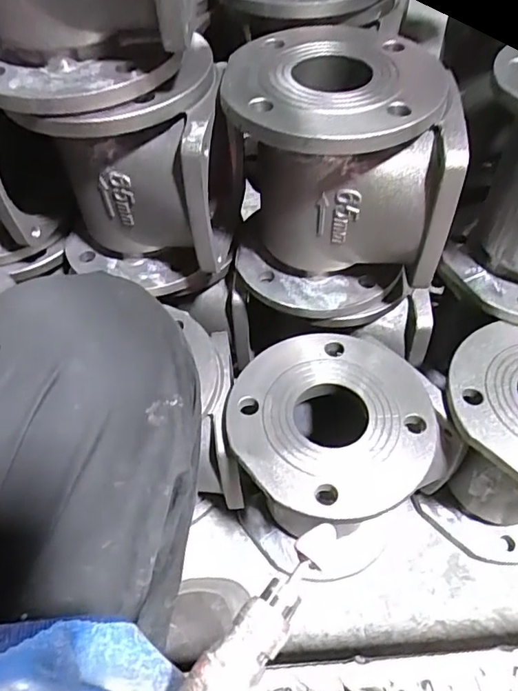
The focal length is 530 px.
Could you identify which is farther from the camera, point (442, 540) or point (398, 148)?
point (442, 540)

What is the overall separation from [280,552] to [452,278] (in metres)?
0.34

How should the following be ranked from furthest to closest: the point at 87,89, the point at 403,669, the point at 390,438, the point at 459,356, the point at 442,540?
the point at 442,540 → the point at 459,356 → the point at 390,438 → the point at 87,89 → the point at 403,669

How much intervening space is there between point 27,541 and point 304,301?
1.191 feet

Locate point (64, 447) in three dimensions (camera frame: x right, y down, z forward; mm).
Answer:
(-77, 41, 213)

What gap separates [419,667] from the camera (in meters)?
0.35

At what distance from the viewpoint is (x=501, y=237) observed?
0.50m

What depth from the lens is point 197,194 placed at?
1.420 ft

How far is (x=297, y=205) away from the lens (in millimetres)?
477

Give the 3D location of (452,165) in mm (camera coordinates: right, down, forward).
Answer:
(141, -131, 391)

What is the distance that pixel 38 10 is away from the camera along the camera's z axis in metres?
0.36

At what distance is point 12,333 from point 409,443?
0.33m

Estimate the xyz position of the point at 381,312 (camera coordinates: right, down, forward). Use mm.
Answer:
(126, -34, 549)

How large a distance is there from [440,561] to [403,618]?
0.07m

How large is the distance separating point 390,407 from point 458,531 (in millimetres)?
215

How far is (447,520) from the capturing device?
1.931 ft

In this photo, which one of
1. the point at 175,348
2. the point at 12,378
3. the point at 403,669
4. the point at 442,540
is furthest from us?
the point at 442,540

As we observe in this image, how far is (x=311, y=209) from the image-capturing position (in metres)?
0.46

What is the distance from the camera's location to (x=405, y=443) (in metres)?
0.45

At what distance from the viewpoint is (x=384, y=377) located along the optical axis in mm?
485

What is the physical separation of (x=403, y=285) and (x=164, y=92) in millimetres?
295

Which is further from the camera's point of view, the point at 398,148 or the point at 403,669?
the point at 398,148
